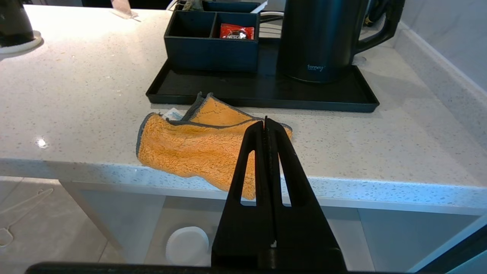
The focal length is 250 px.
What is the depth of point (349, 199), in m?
0.31
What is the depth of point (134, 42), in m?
0.56
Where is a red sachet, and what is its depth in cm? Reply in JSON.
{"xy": [232, 31], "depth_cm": 46.2}
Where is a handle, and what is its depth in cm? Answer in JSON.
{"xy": [384, 35], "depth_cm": 41.1}
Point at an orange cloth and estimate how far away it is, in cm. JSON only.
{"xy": [190, 147], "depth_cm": 27.6}
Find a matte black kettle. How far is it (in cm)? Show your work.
Position in the image: (320, 46)
Opposite edges: (280, 41), (384, 41)
Apparent span = 384 - 280 = 104 px
Physical span ≈ 17.5 cm
Depth = focal length × physical span / apparent span = 250 × 17.5 / 104 = 42.1 cm
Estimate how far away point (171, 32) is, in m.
0.44
